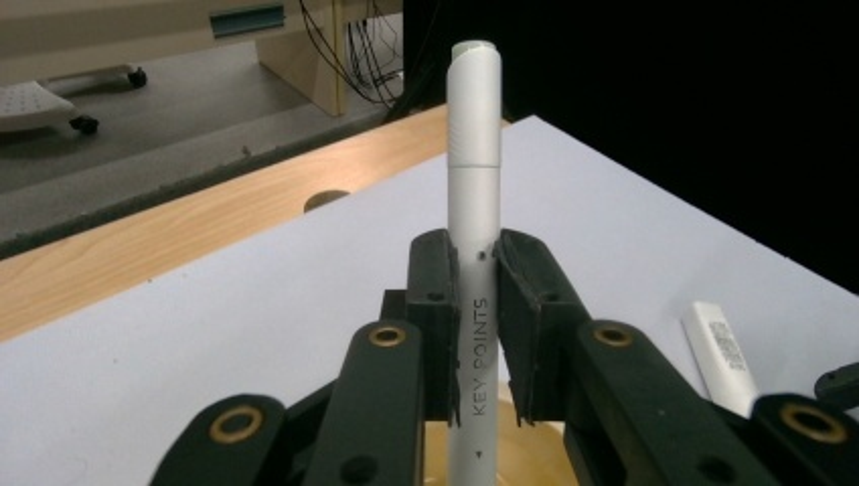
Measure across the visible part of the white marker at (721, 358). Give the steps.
Actual size ≈ 2.5 cm
Edge pixels: (699, 368), (740, 351)
Size in pixels = √((740 - 699)² + (368 - 351)²) = 44 px
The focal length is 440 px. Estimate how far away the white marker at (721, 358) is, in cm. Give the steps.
Distance = focal length · actual size / size in pixels = 440 · 2.5 / 44 = 25.0 cm
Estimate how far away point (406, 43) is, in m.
1.384
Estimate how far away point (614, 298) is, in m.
0.312
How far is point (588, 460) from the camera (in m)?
0.064
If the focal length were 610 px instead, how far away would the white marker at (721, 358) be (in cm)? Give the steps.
Distance = focal length · actual size / size in pixels = 610 · 2.5 / 44 = 34.7 cm
